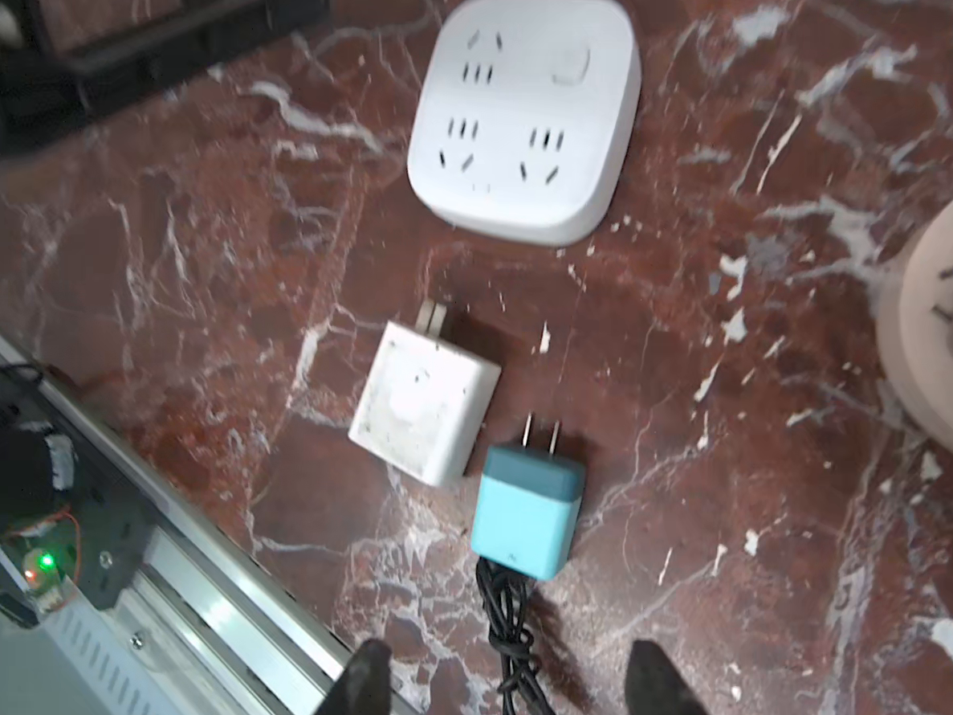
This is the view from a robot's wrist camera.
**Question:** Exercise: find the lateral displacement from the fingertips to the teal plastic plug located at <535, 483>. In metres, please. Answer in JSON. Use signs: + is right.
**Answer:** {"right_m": 0.016}

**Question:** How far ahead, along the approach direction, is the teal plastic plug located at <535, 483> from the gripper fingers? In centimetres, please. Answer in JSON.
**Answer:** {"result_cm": 11.8}

